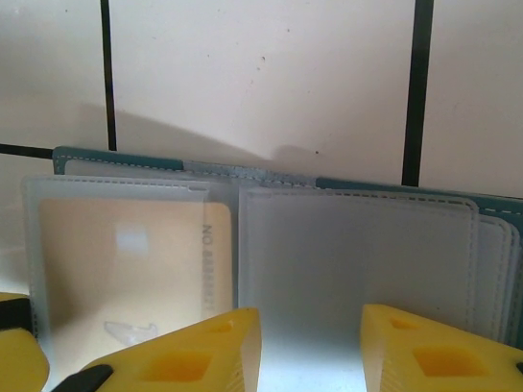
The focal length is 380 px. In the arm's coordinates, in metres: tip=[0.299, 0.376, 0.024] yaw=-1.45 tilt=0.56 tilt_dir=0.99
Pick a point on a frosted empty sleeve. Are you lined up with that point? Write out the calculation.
Frosted empty sleeve: pixel (355, 258)
Where the gripper would land: (315, 321)
Offset right in the picture ≈ 0.010 m
Offset up in the picture ≈ 0.017 m
Picture right, in the arm's axes = (cos(yaw), sin(yaw)) = (cos(-1.45), sin(-1.45)) = (0.121, -0.993)
Picture up, in the arm's axes = (-sin(yaw), cos(yaw)) = (0.993, 0.121)
Move = offset right × picture right + offset up × picture up = 0.010 × (0.121, -0.993) + 0.017 × (0.993, 0.121) = (0.018, -0.008) m
New position = tip + move = (0.299, 0.376) + (0.018, -0.008) = (0.317, 0.368) m
Length of the move = √(0.018² + (-0.008)²) = 0.01970 m
Lined up (within 0.02 m)? 0.01970 < 0.02, so yes
